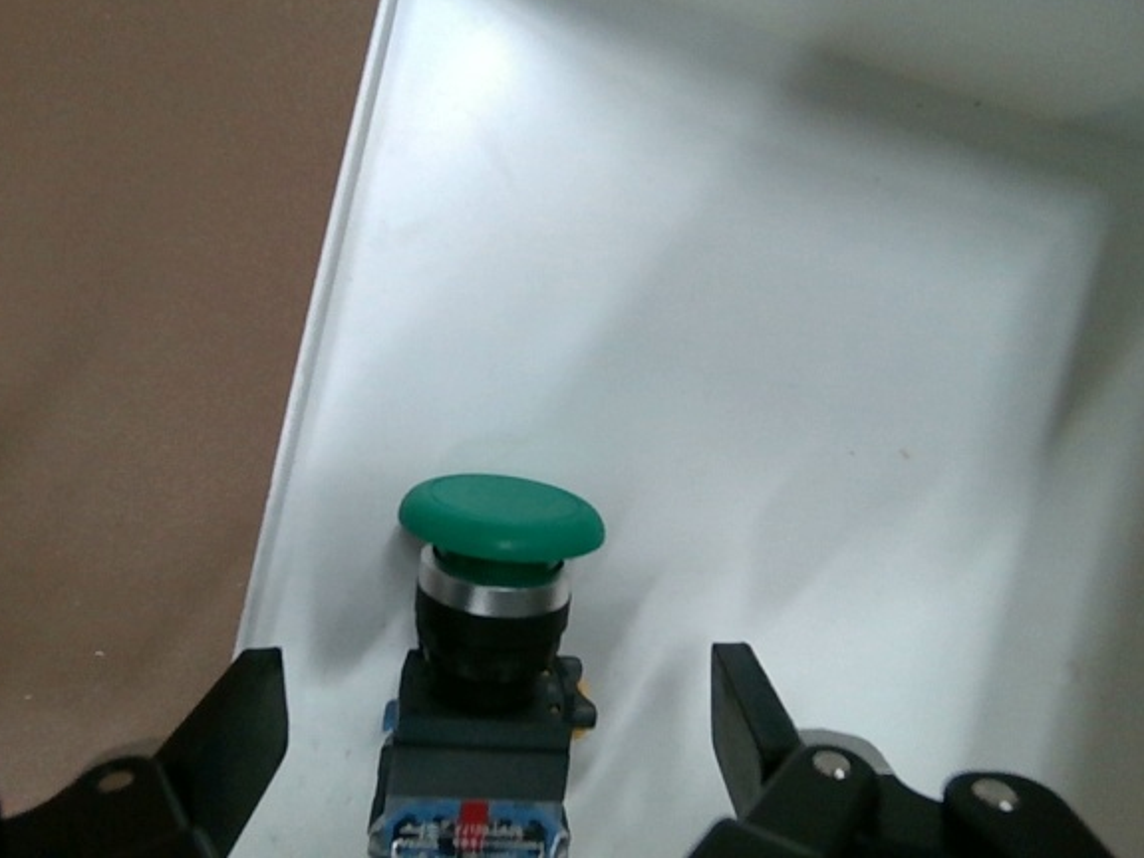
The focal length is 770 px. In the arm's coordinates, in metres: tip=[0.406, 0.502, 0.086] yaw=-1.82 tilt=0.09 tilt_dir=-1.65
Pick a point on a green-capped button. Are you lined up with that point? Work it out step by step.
Green-capped button: pixel (499, 592)
Spot straight below the gripper: (495, 614)
Gap right in the picture ≈ 0.002 m
Gap up in the picture ≈ 0.006 m
Picture right, in the arm's axes = (cos(yaw), sin(yaw)) = (cos(-1.82), sin(-1.82)) = (-0.247, -0.969)
Picture up, in the arm's axes = (-sin(yaw), cos(yaw)) = (0.969, -0.247)
Move = gap right · picture right + gap up · picture up = 0.002 · (-0.247, -0.969) + 0.006 · (0.969, -0.247) = (0.005, -0.003) m
Target = tip + move = (0.406, 0.502) + (0.005, -0.003) = (0.411, 0.499) m
Length of the move = √(0.005² + (-0.003)²) = 0.006 m
Lined up (within 0.02 m)? 0.006 < 0.02, so yes
